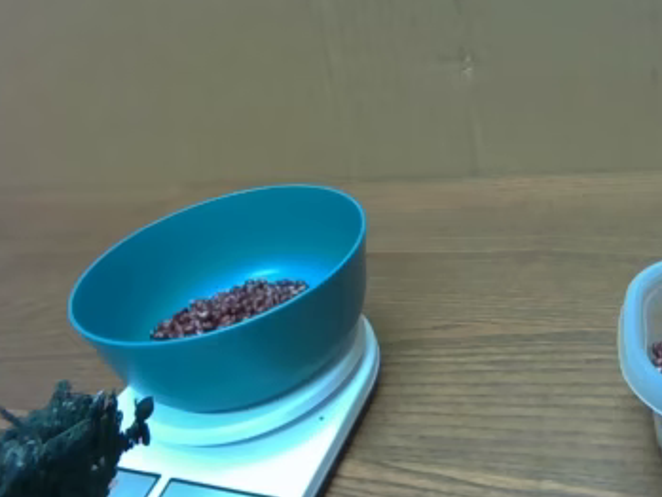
1. To place the scale seen at 217,488 at the blue bowl seen at 281,232, would a person move it down or up in the picture?
up
2. Does the blue bowl seen at 281,232 come in narrower than 8 cm? Answer yes or no.
no
